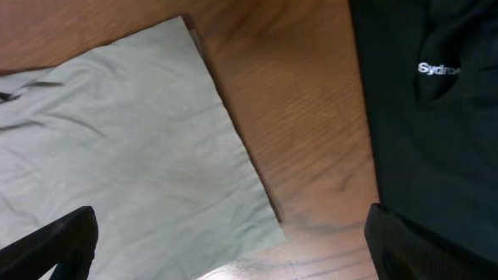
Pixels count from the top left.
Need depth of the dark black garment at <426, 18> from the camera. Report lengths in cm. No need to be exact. 26
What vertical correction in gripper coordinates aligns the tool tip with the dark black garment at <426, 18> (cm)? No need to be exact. 6 up
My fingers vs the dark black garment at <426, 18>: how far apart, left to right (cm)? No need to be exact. 19 to the right
